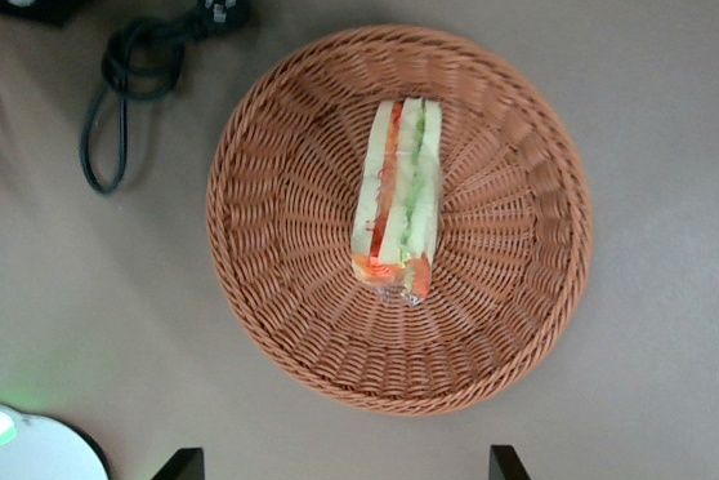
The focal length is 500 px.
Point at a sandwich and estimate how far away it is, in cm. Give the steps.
Pixel: (400, 201)
Endpoints: (360, 192), (439, 205)
Apparent size = √((439 − 360)² + (205 − 192)²) = 80 px
True size ≈ 5.2 cm
Depth = focal length × true size / apparent size = 500 × 5.2 / 80 = 32.5 cm
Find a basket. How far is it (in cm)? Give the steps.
Pixel: (541, 311)
Endpoints: (290, 57), (508, 384)
Apparent size = √((508 − 290)² + (384 − 57)²) = 393 px
True size ≈ 29.0 cm
Depth = focal length × true size / apparent size = 500 × 29.0 / 393 = 36.9 cm
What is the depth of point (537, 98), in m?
0.335
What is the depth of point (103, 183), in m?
0.464
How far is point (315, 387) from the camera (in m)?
0.411
